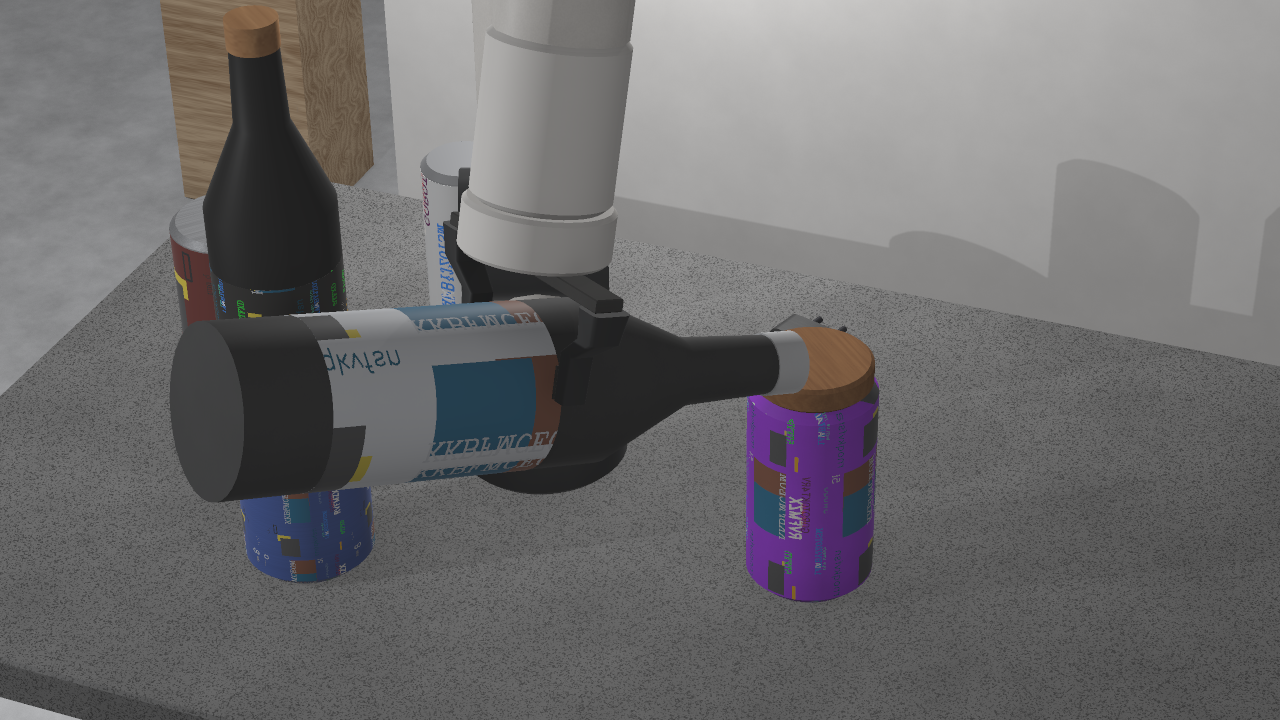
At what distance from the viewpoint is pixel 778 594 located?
1491 millimetres

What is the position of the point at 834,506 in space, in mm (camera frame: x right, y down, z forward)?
(106, 80, 1453)

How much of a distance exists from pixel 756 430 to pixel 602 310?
0.340 m

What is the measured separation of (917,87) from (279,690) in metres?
0.765

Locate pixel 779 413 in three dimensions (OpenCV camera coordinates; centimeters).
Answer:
(7.5, 2.9, 142.8)

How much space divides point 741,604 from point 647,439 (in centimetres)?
17.0

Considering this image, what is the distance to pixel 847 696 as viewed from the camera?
1.428 meters

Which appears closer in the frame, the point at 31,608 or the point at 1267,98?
the point at 31,608

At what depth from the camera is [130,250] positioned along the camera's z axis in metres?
3.089

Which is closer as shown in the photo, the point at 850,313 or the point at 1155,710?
the point at 1155,710

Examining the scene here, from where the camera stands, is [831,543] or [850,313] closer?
[831,543]

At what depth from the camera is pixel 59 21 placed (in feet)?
11.792

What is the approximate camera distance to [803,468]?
1.438 meters

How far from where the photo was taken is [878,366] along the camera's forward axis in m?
1.694

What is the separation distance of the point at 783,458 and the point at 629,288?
0.363m

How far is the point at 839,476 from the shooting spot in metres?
1.443

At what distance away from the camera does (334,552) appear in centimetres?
150.3
